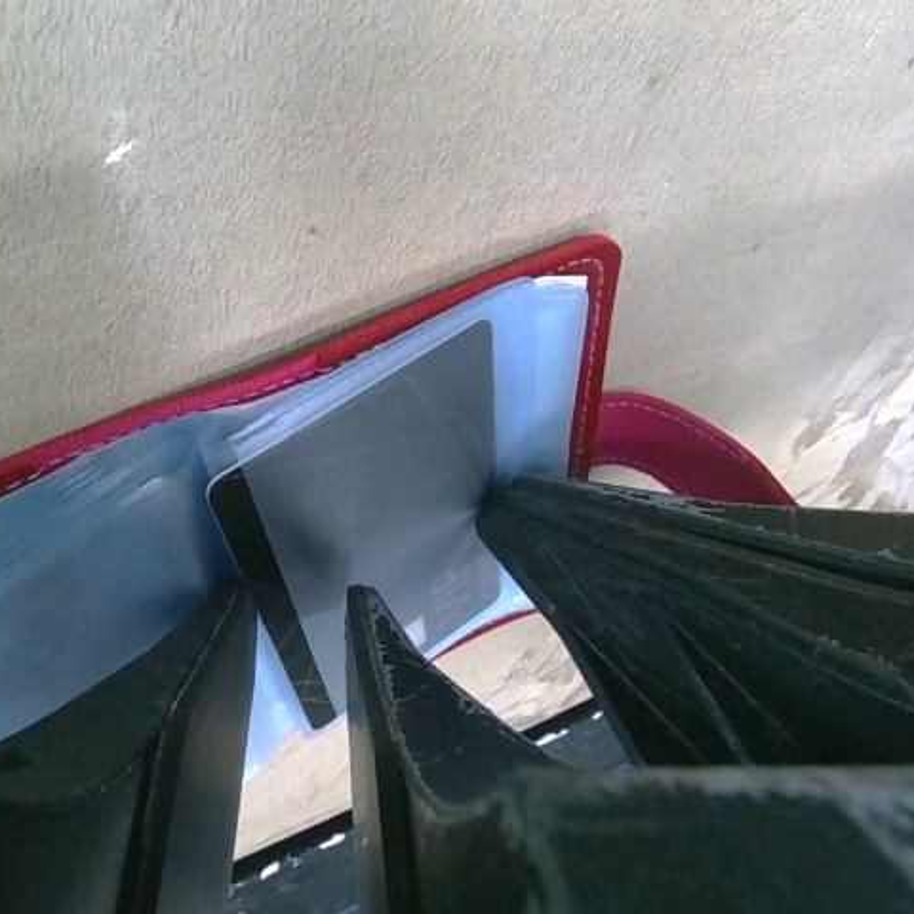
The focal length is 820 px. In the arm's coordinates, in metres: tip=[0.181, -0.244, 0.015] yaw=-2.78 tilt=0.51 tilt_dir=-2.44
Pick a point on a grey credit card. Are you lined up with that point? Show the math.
Grey credit card: at (379, 478)
Spot straight below the gripper: (293, 591)
Error right in the image ~ 0.018 m
Error up in the image ~ 0.018 m
Image right, in the arm's axes = (cos(yaw), sin(yaw)) = (cos(-2.78), sin(-2.78)) = (-0.935, -0.354)
Image up, in the arm's axes = (-sin(yaw), cos(yaw)) = (0.354, -0.935)
Move = error right * image right + error up * image up = 0.018 * (-0.935, -0.354) + 0.018 * (0.354, -0.935) = (-0.010, -0.023) m
Target = tip + move = (0.181, -0.244) + (-0.010, -0.023) = (0.171, -0.267) m
Length of the move = sqrt((-0.010)**2 + (-0.023)**2) = 0.025 m
Lined up (within 0.02 m)? 0.025 >= 0.02, so no
